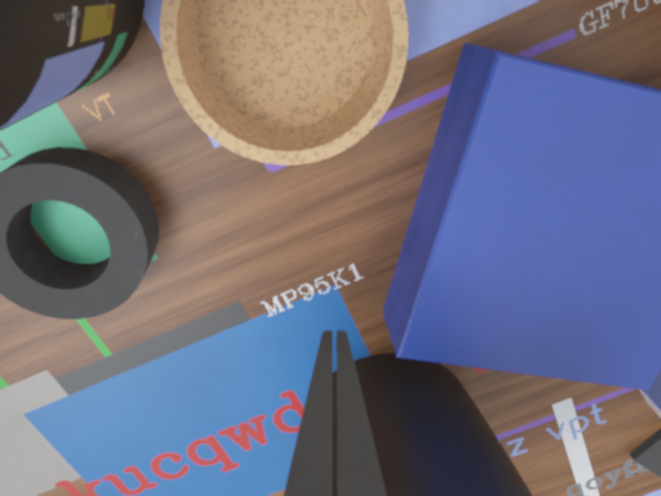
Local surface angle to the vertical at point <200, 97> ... 4°
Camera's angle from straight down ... 26°
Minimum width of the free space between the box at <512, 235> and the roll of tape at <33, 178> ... 3.5 in
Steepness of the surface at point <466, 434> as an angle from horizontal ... 85°
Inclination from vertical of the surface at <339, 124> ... 7°
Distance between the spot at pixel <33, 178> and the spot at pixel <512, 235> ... 5.9 in
